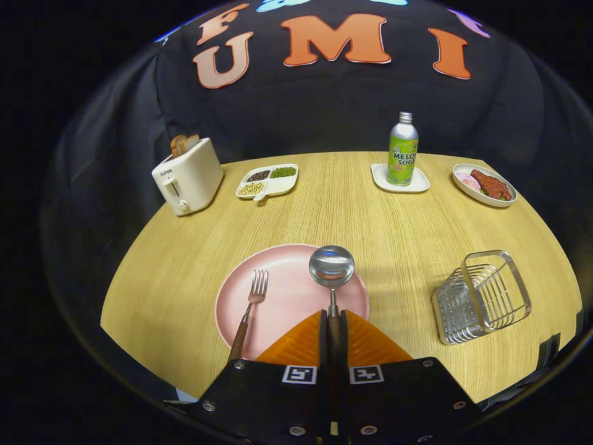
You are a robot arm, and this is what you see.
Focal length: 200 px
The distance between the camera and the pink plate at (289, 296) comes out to 10.3 inches.
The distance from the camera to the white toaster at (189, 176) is 16.7 inches.
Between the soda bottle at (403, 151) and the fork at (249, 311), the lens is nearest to the fork.
